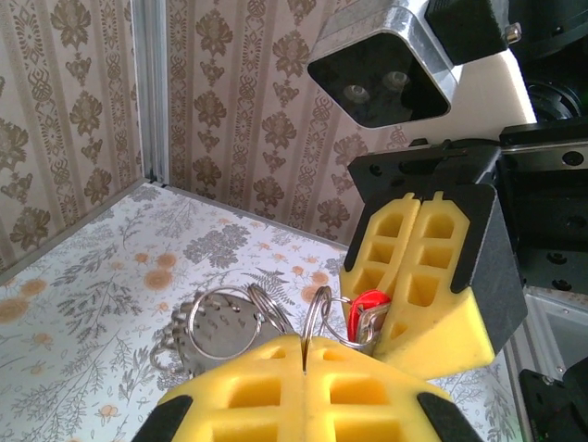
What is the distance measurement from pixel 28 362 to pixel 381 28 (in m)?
0.50

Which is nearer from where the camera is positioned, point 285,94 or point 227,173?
point 285,94

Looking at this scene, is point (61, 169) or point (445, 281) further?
point (61, 169)

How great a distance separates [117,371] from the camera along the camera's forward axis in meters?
0.42

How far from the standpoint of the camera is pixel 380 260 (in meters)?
0.14

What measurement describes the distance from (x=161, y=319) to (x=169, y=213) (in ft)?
0.78

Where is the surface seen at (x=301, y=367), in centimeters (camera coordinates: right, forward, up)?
(0.2, 7.4, -3.0)

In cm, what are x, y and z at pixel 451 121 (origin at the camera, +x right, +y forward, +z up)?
(6.6, 15.0, 4.2)

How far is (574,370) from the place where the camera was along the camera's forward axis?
39.8 centimetres

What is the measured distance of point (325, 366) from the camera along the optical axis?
7.4 centimetres

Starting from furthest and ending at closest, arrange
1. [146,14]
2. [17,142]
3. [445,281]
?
1. [146,14]
2. [17,142]
3. [445,281]

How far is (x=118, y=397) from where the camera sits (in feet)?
1.31

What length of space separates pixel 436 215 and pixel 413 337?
0.04m

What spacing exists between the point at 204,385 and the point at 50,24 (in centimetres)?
58.2

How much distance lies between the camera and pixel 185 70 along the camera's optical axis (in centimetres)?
66.4

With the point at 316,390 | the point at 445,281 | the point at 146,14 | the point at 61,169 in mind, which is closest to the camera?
the point at 316,390

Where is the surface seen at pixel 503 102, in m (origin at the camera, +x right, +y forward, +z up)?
(0.078, 0.132, 0.044)

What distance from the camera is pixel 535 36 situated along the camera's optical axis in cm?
16.0

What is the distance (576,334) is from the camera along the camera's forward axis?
61.0 cm

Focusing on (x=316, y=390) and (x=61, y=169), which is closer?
(x=316, y=390)

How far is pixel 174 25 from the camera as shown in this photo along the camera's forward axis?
0.62m

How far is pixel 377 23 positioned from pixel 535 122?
0.07m
